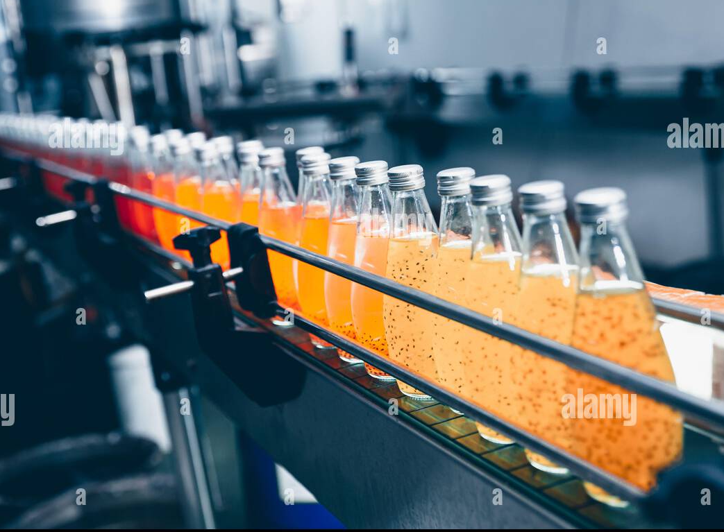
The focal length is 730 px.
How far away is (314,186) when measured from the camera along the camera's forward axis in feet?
2.96

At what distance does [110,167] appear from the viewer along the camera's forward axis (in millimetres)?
1725

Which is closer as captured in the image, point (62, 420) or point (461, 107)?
point (62, 420)

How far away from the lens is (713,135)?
106 inches

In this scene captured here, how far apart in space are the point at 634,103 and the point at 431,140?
1.31 metres

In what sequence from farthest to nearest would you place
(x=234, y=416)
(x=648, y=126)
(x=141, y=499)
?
(x=648, y=126) → (x=141, y=499) → (x=234, y=416)

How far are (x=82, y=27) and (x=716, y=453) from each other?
2976mm

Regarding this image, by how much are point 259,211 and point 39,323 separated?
8.62 ft

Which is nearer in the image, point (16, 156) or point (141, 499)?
point (141, 499)

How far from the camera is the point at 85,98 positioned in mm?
3564

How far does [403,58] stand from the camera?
5.28 m

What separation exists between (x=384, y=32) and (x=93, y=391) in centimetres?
350

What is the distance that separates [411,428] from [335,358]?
19cm

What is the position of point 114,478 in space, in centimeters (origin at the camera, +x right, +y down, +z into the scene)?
(-77, 66, 231)

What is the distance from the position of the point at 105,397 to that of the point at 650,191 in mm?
2609

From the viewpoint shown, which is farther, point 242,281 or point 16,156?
point 16,156

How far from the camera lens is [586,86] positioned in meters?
3.25

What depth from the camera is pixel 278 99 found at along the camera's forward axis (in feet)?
14.5

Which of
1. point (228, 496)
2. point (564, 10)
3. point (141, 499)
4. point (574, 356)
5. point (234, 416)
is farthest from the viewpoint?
point (564, 10)

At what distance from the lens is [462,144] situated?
4.22 m

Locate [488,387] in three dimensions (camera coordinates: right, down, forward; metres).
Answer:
(0.11, 0.10, 0.61)

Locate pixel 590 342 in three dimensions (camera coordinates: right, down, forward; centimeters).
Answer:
(17, 6, 53)

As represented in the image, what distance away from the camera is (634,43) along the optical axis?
3261mm
